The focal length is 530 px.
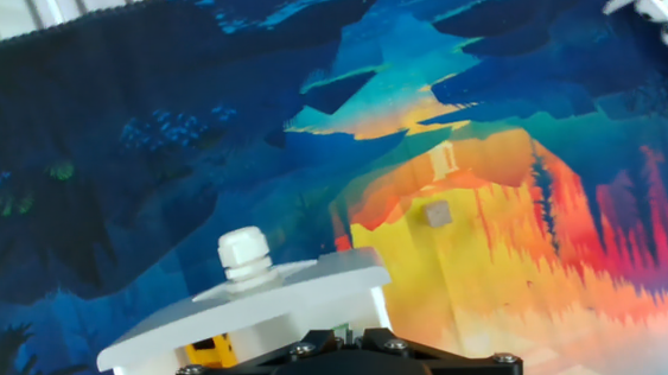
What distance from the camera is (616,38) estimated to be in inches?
18.78

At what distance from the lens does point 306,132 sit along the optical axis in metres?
0.491

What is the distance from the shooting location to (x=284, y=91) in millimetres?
489

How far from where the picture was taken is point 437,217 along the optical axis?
475mm

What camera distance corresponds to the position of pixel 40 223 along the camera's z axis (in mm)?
499

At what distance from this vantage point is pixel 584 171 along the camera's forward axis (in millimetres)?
486

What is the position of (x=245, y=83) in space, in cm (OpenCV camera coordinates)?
(-8.0, -9.3, 48.9)

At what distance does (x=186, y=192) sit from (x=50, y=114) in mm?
138

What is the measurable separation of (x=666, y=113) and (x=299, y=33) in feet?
1.115

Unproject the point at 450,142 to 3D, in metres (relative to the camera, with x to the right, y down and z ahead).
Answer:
(0.107, -0.041, 0.489)

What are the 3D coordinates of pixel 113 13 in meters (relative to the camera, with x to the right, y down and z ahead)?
(-0.195, -0.153, 0.487)

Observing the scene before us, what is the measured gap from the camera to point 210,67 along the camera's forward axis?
19.24 inches

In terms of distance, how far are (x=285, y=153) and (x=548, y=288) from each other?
0.905 ft

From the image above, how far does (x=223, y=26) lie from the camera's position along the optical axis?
48.6 centimetres

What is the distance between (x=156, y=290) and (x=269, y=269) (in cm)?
21.1

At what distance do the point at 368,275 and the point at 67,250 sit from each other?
1.074 feet

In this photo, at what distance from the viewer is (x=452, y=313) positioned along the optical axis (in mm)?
497

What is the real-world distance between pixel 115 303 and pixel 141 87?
0.199m
